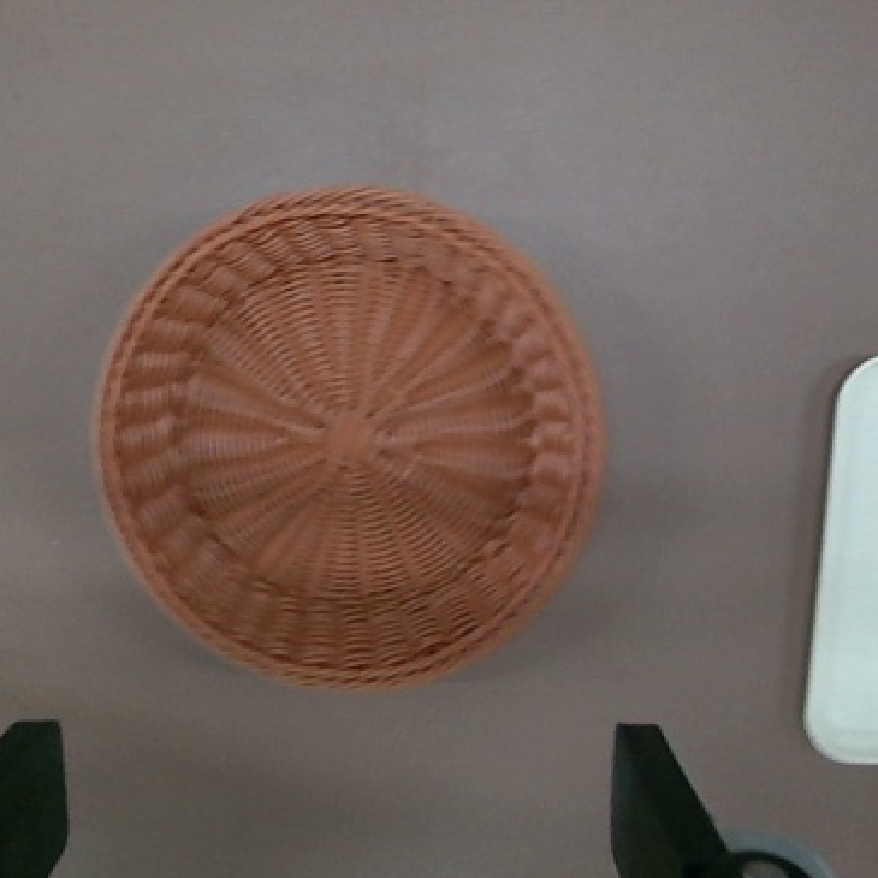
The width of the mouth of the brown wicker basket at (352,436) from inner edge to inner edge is 0.273 metres.
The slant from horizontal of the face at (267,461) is 0 degrees.
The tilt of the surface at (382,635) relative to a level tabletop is 54 degrees.
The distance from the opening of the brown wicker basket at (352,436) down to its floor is 0.048 metres.
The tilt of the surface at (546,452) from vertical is 33 degrees.
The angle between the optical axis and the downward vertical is 8 degrees.
